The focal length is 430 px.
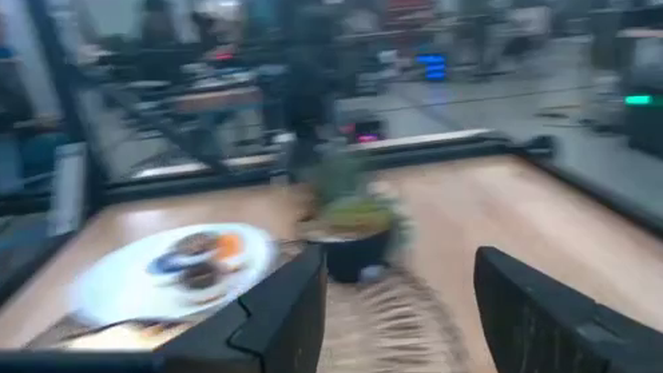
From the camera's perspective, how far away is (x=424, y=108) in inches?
161.20

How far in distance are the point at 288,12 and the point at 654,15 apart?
3.605m

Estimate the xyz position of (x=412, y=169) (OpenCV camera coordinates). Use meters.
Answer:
(0.142, -0.030, 0.755)

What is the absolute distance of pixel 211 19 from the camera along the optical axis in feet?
8.464

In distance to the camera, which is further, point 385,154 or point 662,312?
point 385,154

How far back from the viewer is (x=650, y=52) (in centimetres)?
315.5

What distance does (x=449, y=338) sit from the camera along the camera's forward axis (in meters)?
0.344

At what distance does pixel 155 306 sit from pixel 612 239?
0.485m

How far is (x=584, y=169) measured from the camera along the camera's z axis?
9.202ft

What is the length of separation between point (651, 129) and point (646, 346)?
3.583m

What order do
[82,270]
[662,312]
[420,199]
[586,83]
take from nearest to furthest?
[662,312]
[82,270]
[420,199]
[586,83]

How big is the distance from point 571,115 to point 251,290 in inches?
171.27

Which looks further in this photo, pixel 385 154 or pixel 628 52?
pixel 628 52

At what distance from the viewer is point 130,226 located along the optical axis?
654mm

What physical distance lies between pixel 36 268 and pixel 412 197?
0.502m

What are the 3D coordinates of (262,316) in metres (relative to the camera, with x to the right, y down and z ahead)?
(-0.011, 0.021, 0.071)

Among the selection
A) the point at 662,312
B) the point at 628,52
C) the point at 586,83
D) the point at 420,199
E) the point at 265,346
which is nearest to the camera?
the point at 265,346

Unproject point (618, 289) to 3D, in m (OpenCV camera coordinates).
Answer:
(0.262, 0.094, 0.377)

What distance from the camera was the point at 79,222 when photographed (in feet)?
2.258

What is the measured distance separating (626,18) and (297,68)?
374.7 cm

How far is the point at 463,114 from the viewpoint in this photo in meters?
3.864

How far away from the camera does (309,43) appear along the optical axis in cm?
60.5
